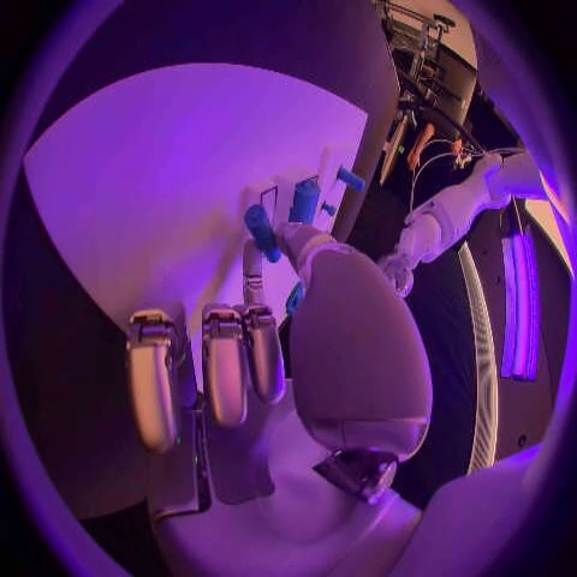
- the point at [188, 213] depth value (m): 0.080
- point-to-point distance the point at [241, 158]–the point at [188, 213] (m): 0.044
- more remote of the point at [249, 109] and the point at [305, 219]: point at [305, 219]
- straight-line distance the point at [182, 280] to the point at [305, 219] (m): 0.113
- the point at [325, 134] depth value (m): 0.147
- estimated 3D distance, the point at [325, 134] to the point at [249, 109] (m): 0.112
